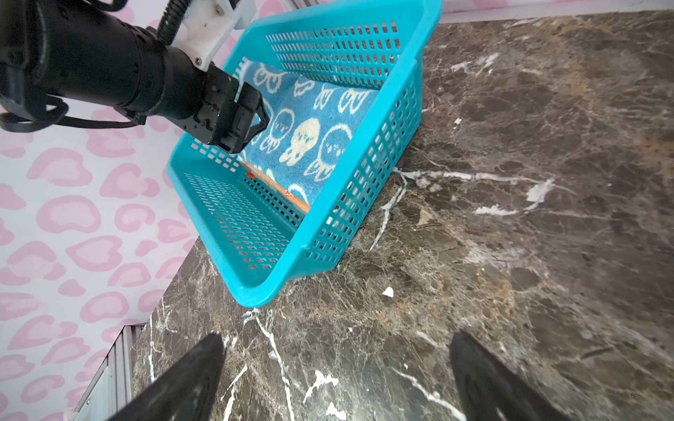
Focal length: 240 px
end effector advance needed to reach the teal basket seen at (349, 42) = 0.246 m
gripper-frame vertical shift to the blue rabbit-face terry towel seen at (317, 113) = 0.058 m up
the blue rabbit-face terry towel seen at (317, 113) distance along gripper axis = 0.247 m
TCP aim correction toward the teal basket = 0.019 m right and 0.125 m up
